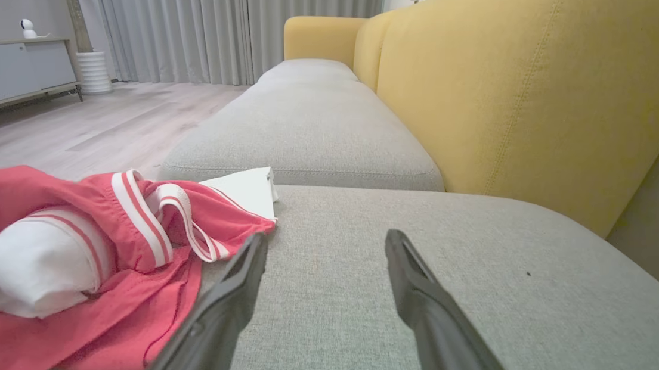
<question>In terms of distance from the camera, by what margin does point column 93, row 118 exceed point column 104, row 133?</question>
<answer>27.7 centimeters.</answer>
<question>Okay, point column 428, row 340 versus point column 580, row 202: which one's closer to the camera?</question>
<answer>Point column 428, row 340.</answer>
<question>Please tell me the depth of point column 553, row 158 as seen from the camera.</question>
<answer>47.9 centimeters.</answer>
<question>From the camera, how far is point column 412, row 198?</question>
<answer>37.1 centimeters.</answer>
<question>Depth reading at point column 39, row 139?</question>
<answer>161.2 centimeters.</answer>
